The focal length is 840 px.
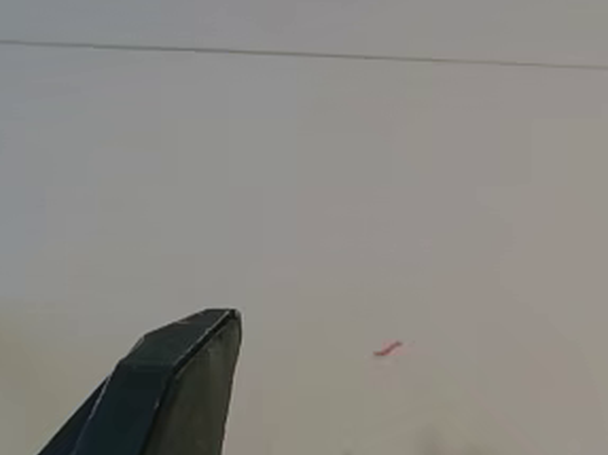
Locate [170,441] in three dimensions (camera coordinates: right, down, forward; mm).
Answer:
(-15, 24, 94)

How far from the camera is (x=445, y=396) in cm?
22.3

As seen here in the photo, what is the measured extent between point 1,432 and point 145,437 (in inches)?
5.69

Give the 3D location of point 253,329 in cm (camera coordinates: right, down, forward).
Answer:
(-1.5, 3.0, 25.0)

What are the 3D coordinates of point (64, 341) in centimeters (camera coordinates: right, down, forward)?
(-6.6, 3.3, 24.3)

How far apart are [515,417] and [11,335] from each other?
14.3cm

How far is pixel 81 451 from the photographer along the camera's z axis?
0.088 m

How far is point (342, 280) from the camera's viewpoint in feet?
0.870

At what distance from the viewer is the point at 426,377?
0.229 m

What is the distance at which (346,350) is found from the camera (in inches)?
9.46

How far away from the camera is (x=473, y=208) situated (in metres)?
0.293

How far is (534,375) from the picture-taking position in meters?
0.227

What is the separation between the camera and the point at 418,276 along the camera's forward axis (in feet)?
0.869

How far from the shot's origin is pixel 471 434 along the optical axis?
21.1 centimetres
